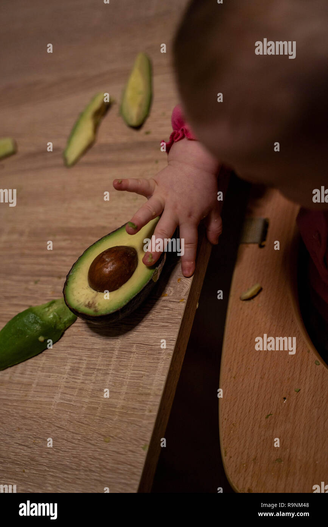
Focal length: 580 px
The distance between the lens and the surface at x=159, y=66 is 0.57 metres.
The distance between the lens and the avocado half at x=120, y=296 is 0.41 metres.
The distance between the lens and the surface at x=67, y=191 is 0.52 metres.
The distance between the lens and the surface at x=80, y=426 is 0.40 metres.
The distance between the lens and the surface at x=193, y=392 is 0.61 metres.
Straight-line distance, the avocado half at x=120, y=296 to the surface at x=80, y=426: 0.09 metres.
